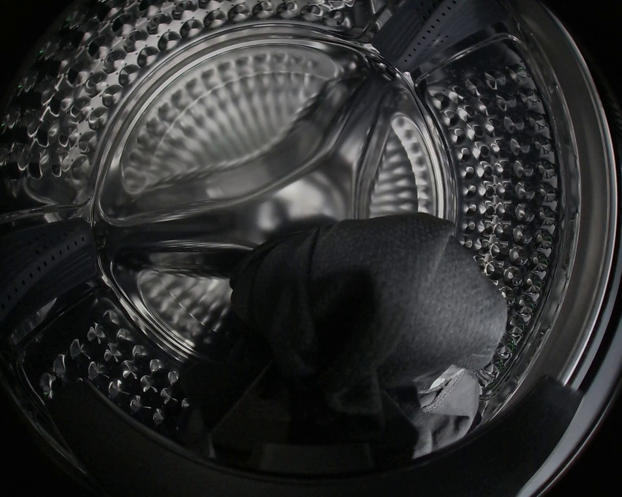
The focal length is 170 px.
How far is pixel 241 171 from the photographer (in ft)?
0.43

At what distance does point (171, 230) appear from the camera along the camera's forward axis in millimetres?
129

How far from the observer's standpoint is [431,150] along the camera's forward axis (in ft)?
0.69

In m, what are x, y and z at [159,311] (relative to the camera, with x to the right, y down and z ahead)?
(-0.169, 0.072, 0.144)

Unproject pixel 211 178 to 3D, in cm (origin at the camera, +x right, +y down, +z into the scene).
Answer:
(-8.6, -6.1, 12.8)

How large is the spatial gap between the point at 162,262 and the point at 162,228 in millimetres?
38

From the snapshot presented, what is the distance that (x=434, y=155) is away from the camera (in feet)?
0.69

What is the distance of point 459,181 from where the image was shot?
19.8cm

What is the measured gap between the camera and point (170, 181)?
4.88 inches

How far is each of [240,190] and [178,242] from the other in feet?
0.25

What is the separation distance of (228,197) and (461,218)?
325mm

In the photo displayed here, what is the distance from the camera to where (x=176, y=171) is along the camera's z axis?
0.12 meters

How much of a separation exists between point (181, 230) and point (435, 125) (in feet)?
1.17

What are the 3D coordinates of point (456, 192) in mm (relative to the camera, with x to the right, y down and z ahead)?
(237, -90, 209)

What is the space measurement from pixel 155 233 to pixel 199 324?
0.401 feet

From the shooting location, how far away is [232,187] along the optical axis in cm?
13.0

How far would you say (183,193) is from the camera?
126 mm
